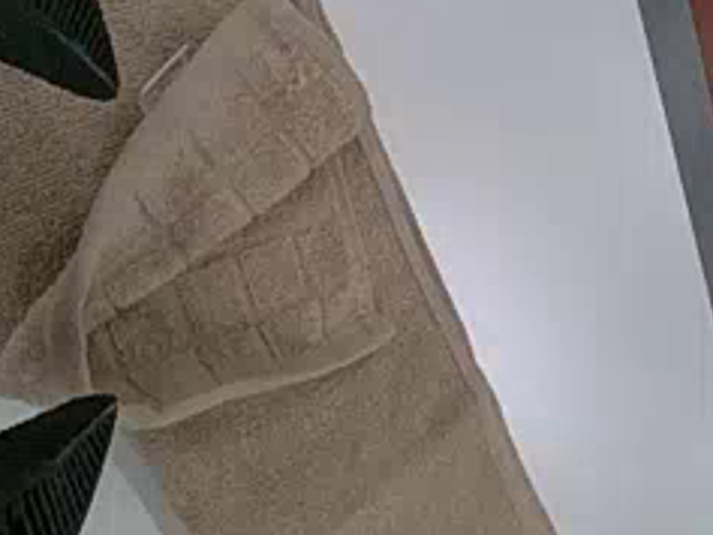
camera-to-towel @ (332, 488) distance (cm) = 30.6
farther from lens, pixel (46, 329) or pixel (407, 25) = pixel (407, 25)
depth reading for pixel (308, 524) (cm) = 30.0
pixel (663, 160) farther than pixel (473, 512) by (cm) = 9.3
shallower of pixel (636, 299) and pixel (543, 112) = pixel (543, 112)
